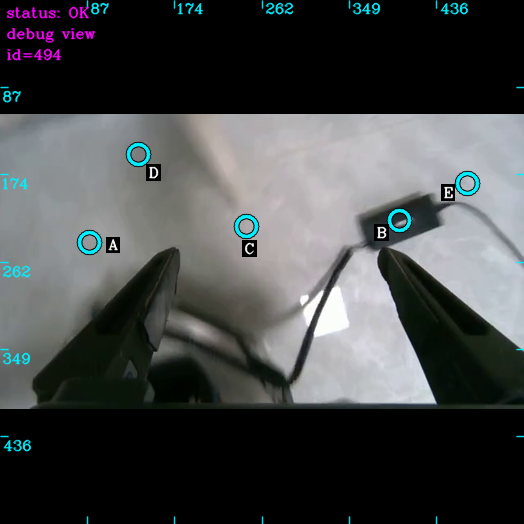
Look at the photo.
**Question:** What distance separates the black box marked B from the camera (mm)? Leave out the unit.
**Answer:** 790

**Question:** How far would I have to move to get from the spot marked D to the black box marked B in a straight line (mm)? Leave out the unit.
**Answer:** 829

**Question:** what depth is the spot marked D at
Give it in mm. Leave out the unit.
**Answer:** 824

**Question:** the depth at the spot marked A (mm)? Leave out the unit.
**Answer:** 825

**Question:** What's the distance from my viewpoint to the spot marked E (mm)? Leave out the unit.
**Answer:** 806

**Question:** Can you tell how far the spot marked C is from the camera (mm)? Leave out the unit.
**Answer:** 823

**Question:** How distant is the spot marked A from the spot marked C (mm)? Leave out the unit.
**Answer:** 495

